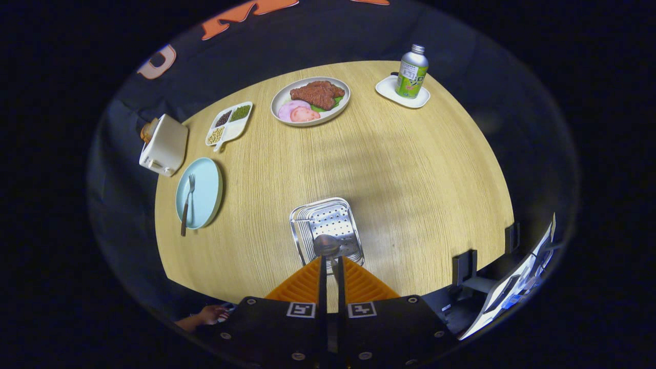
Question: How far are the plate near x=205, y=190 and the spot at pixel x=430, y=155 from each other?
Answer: 54.2 centimeters.

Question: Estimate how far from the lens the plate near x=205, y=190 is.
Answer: 34.4 centimeters.

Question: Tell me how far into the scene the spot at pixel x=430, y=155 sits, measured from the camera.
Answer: 30.0 centimeters.

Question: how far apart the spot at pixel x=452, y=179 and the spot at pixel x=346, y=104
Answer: 29.4 centimeters.

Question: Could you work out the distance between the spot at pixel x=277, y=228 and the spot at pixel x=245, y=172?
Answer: 16.9 centimeters.

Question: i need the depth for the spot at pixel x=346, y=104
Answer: 32.7 centimeters.

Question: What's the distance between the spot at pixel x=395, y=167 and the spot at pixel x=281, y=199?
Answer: 23.2 centimeters.

